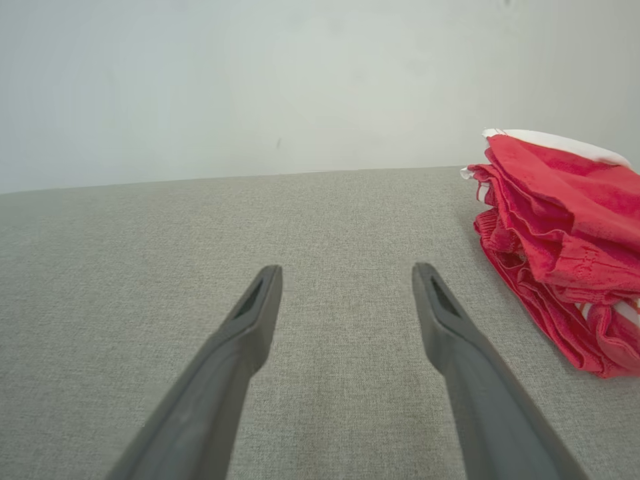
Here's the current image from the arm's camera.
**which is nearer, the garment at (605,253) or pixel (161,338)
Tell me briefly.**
Between the garment at (605,253) and pixel (161,338), the lens is nearest to the garment at (605,253).

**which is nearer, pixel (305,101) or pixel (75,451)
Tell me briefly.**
Between pixel (305,101) and pixel (75,451), the lens is nearest to pixel (75,451).

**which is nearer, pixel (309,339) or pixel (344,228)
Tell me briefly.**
Between pixel (309,339) and pixel (344,228), the lens is nearest to pixel (309,339).

